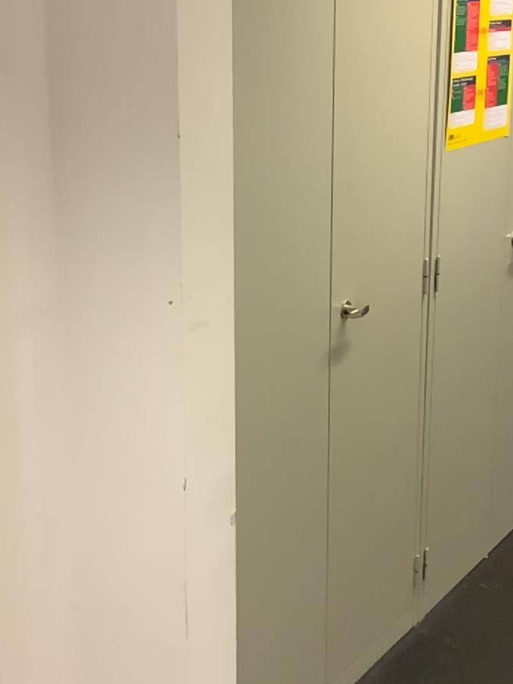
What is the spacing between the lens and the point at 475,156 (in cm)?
320

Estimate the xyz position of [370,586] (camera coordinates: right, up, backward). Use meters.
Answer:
(0.28, -0.60, -3.06)

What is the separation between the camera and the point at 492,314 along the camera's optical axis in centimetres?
348

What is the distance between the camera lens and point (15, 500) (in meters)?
2.18

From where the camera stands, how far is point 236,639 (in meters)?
2.50

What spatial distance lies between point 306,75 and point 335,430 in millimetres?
809

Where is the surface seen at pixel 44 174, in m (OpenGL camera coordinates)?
(-0.35, 0.28, -2.08)

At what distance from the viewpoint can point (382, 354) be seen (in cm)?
293

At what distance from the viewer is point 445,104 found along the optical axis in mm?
2992

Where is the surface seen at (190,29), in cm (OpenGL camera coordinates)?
(-11, 50, -197)

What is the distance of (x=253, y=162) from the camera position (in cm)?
238

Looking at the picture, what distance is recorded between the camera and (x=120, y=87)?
1939mm

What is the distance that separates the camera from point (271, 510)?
2.59 meters
